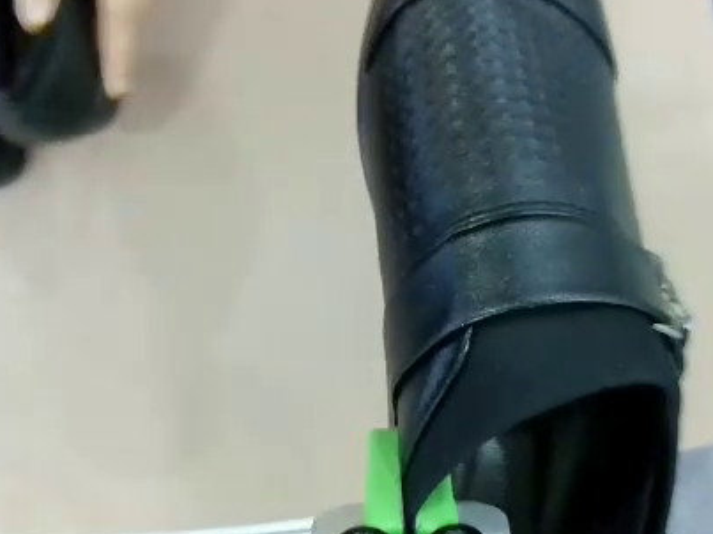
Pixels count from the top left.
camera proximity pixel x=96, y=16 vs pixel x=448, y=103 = pixel x=448, y=103
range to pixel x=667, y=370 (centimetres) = 11.1
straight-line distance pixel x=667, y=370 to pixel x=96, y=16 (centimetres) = 33.7
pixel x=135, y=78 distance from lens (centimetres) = 42.1
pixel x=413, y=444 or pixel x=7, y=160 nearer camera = pixel x=413, y=444
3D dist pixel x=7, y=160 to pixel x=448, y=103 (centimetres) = 38.7
